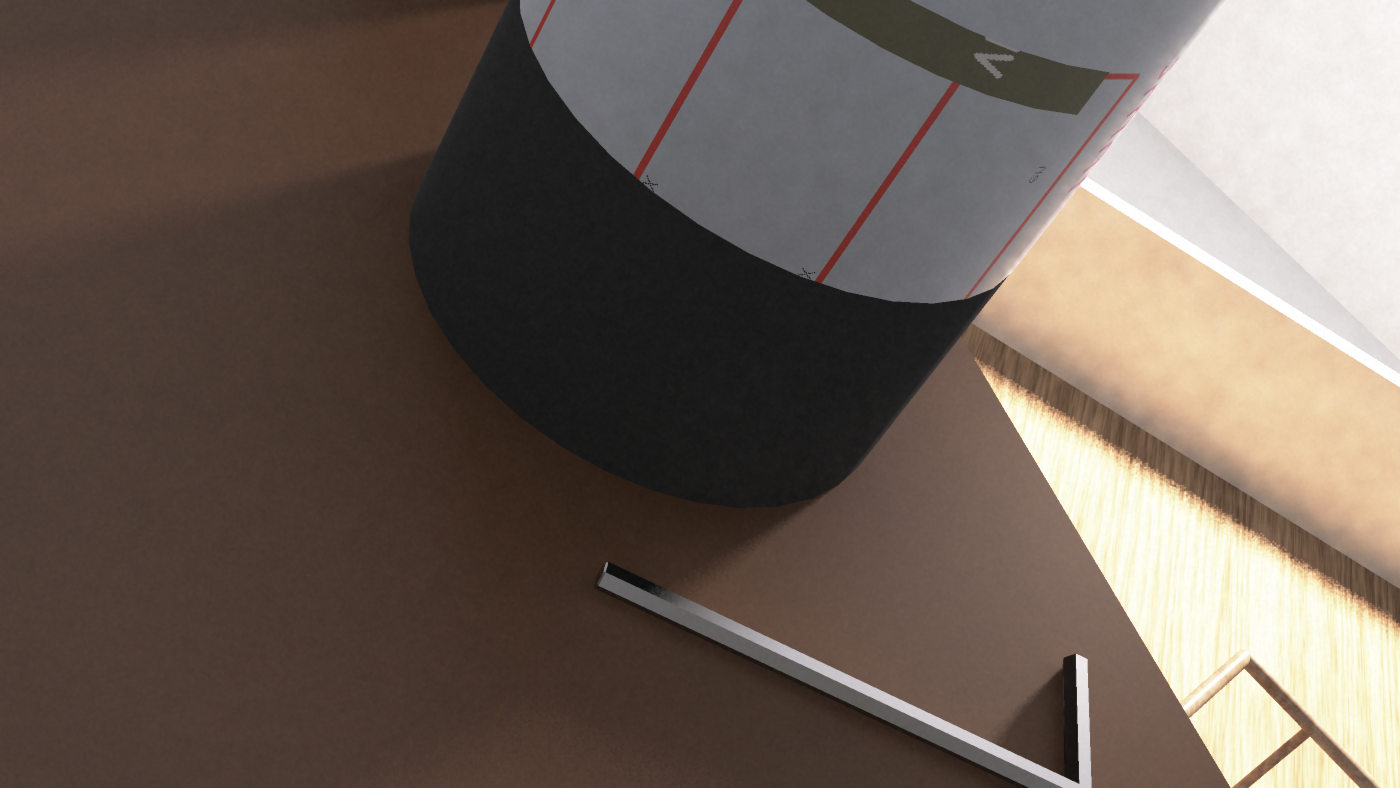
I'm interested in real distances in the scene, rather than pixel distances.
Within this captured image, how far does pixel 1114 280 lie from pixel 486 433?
1292mm

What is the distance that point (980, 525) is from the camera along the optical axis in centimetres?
25.9

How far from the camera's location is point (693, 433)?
0.734 feet

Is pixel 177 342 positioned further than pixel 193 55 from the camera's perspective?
No

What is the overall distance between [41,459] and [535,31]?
2.98 inches

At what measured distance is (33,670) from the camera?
17.1 centimetres

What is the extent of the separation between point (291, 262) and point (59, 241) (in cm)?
2.9

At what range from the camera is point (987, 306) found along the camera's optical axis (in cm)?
150.4

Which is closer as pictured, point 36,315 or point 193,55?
point 36,315

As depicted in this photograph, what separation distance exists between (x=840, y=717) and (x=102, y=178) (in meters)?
0.115

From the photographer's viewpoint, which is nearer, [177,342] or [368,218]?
[177,342]

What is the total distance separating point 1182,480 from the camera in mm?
1500

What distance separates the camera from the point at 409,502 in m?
0.209

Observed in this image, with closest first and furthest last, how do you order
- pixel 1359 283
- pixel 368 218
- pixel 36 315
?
pixel 36 315 → pixel 368 218 → pixel 1359 283

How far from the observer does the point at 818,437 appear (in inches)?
9.06

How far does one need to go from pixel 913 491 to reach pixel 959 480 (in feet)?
0.035

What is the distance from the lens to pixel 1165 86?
3995 mm

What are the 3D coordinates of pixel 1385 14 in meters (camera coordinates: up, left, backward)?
(0.785, -1.419, -3.644)

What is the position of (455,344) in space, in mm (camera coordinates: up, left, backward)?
(7, 32, -231)

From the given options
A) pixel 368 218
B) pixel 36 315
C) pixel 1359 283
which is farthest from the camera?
pixel 1359 283

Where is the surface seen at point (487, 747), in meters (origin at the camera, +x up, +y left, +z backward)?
(-0.038, 0.023, -0.190)

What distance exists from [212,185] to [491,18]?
76 mm

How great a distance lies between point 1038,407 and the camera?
147.4 cm
